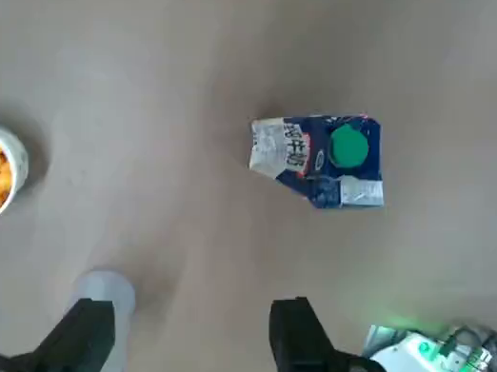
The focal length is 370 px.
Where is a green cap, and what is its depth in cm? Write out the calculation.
Position in the image: (349, 143)
Endpoints: (348, 167), (351, 126)
Size in the image = √((351 − 348)² + (167 − 126)²) = 41 px
Real size ≈ 3.5 cm
Distance = focal length × real size ÷ size in the image = 370 × 3.5 ÷ 41 = 31.6 cm
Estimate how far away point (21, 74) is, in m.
0.432
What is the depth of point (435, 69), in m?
0.504
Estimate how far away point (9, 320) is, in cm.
49.8
